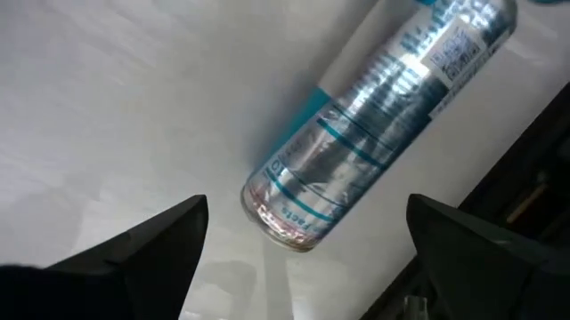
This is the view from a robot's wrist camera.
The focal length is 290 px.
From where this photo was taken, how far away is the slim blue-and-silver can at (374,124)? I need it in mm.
The slim blue-and-silver can at (374,124) sits about 122 millimetres away.
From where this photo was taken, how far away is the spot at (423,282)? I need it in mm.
The spot at (423,282) sits about 207 millimetres away.
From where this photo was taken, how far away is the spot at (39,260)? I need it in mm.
The spot at (39,260) sits about 200 millimetres away.
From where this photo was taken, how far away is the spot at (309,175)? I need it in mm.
The spot at (309,175) sits about 132 millimetres away.
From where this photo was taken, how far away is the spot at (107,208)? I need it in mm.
The spot at (107,208) sits about 184 millimetres away.
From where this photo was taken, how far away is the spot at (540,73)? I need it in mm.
The spot at (540,73) sits about 160 millimetres away.
